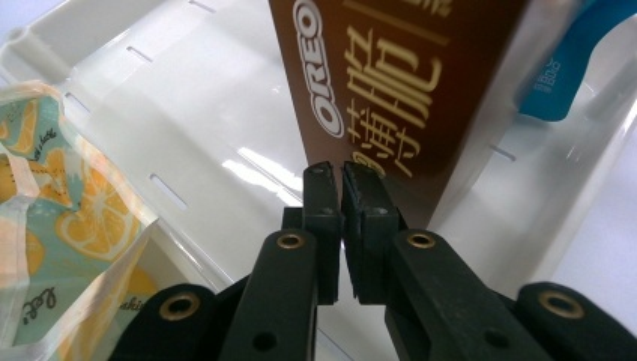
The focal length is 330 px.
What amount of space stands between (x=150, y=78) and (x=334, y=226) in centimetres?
20.8

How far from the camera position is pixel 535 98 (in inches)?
6.01

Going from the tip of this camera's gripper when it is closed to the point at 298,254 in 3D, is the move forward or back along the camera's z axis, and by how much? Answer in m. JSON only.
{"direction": "back", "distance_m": 0.045}

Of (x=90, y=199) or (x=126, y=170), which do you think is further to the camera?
(x=126, y=170)

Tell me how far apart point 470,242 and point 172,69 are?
217 mm

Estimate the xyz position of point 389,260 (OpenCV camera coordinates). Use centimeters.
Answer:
(1.6, 1.8, 7.4)

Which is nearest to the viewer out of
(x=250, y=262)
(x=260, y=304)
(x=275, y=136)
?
(x=260, y=304)

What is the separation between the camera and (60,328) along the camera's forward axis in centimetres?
7.5

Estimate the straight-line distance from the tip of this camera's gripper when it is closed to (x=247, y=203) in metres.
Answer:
0.071

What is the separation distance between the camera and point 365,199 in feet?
0.270

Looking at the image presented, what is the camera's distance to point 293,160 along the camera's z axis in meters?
0.176

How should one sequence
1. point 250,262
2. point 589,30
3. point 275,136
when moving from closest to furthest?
point 589,30 → point 250,262 → point 275,136

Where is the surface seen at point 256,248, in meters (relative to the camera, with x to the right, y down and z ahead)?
(-0.029, 0.033, 0.154)

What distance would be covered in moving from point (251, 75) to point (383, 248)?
0.556 feet

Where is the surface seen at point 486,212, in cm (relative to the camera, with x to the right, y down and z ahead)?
(7.5, 1.5, 14.5)

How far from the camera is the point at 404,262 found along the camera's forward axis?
0.066m

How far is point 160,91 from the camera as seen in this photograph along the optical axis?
22.0 cm

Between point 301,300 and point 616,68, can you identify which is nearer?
point 301,300

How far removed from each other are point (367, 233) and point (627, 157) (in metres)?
0.150

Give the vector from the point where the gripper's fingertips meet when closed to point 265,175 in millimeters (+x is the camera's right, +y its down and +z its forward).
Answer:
(-37, -9, 61)

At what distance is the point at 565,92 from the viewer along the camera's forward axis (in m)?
0.142

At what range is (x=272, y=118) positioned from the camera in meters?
0.193

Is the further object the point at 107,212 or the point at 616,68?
the point at 616,68

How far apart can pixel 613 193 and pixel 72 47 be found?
0.342 metres

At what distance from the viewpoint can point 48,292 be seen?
0.097m

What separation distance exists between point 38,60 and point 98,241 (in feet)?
0.588

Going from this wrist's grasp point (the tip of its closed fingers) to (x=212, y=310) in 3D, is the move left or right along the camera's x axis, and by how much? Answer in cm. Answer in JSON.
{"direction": "left", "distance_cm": 2.7}
